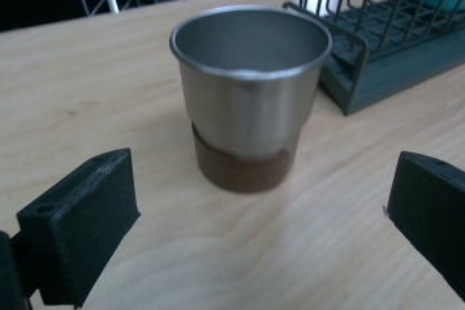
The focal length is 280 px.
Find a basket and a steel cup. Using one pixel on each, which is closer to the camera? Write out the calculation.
Basket: at (408, 42), depth ≈ 25.5 cm
Steel cup: at (250, 95), depth ≈ 11.8 cm
Depths: 11.8 < 25.5
Closer: steel cup
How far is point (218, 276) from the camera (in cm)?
14.1
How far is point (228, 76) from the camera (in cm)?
11.2
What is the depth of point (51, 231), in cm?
5.8
